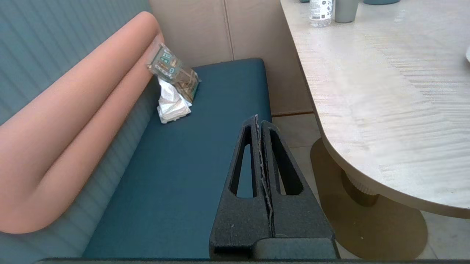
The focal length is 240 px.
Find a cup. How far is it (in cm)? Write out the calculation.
Location: (342, 13)
Edges: (335, 11), (356, 11)
Apparent span = 356 - 335 = 21 px
Real span ≈ 6.3 cm
Depth = focal length * real span / apparent span = 240 * 6.3 / 21 = 72.0 cm
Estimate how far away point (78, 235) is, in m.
0.638
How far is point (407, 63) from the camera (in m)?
0.510
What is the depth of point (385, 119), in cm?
38.8
